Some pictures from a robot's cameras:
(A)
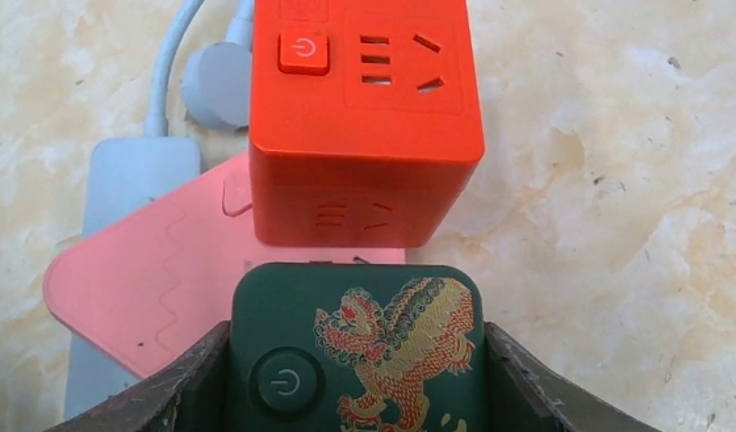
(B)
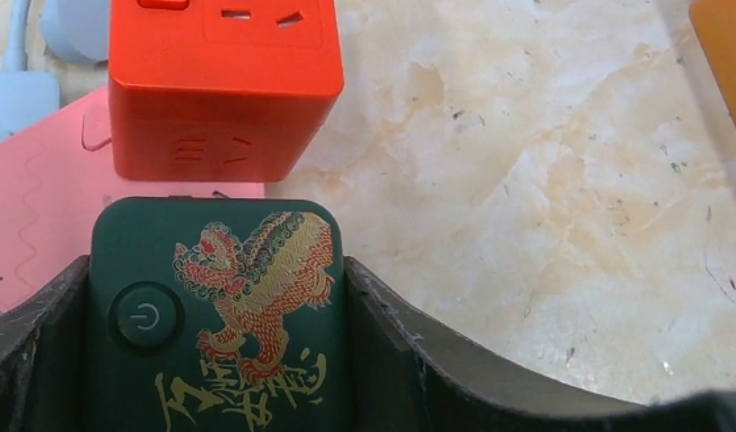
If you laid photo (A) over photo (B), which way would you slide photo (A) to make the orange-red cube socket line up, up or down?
Up
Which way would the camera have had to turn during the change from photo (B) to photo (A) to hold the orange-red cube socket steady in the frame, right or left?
Right
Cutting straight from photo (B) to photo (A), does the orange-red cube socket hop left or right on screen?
Right
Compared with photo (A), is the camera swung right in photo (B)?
Yes
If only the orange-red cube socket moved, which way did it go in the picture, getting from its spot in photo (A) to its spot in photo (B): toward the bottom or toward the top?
Toward the top
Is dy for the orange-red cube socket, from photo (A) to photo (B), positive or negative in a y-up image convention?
Positive
